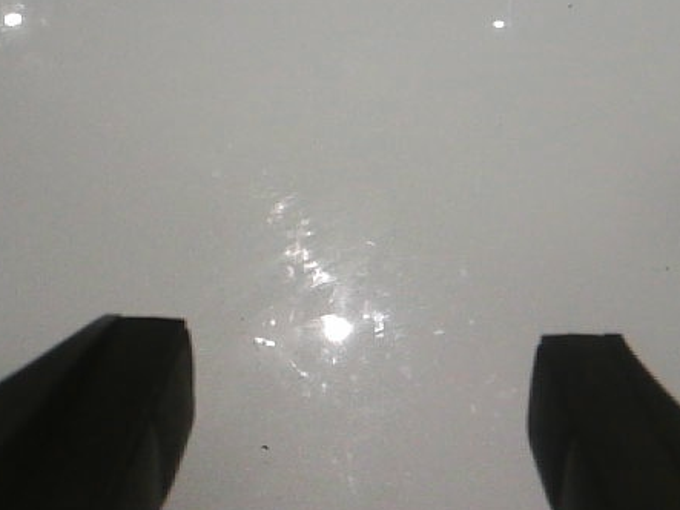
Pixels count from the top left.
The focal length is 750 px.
1. Judging by depth only, is the point at (416, 420) nearer to the viewer than the point at (135, 266)? Answer yes or no.
Yes
2. From the camera's point of view, is the point at (54, 217) or the point at (200, 443) farther away? Reply in plain English.
The point at (54, 217) is farther.
3. From where this photo was taken, how far away is the point at (491, 364) (meters)? Reply in plain English.
Roughly 0.384 m from the viewpoint.
4. Tell me the distance from the camera to the point at (666, 386). Use meters. Reply in plain English.
0.374 m or so.
5. What's the depth of the point at (441, 447) in this frame (meters)? Reply in plain English.
It's 0.360 m away.
6. Not the pixel distance, the real one: how far is the point at (416, 420) from the point at (666, 386) (meters)? Reply in plain English.
About 0.126 m apart.
7. Judging from the image, how far is the point at (491, 364) from the point at (441, 447) (meters)? Reply in plain English.
Around 0.051 m, point to point.
